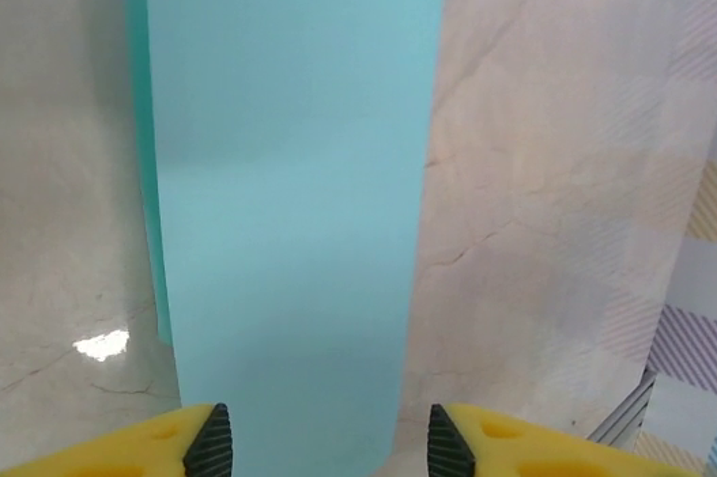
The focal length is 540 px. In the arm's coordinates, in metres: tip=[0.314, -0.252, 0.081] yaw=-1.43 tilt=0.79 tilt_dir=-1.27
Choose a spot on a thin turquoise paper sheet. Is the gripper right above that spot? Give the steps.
Thin turquoise paper sheet: pixel (294, 30)
Going straight down, the gripper lands at: (146, 307)
Error right in the image ≈ 0.043 m
Error up in the image ≈ 0.067 m
Image right, in the arm's axes = (cos(yaw), sin(yaw)) = (cos(-1.43), sin(-1.43)) = (0.140, -0.990)
Image up, in the arm's axes = (-sin(yaw), cos(yaw)) = (0.990, 0.140)
Move = error right × image right + error up × image up = 0.043 × (0.140, -0.990) + 0.067 × (0.990, 0.140) = (0.072, -0.033) m
Goal = tip + move = (0.314, -0.252) + (0.072, -0.033) = (0.386, -0.285) m
Length of the move = √(0.072² + (-0.033)²) = 0.079 m
Lined up (within 0.02 m)? 0.079 ≥ 0.02, so no
